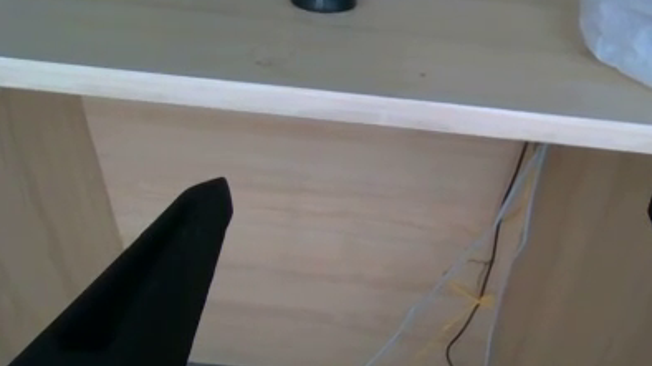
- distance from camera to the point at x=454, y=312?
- 97.6 cm
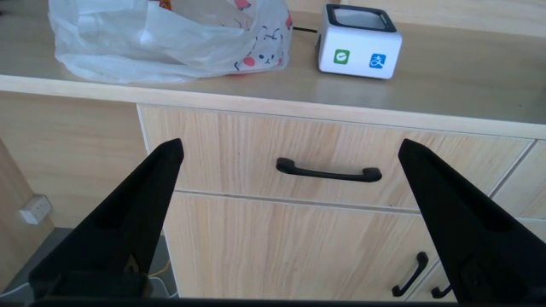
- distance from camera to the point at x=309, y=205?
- 40.3 cm
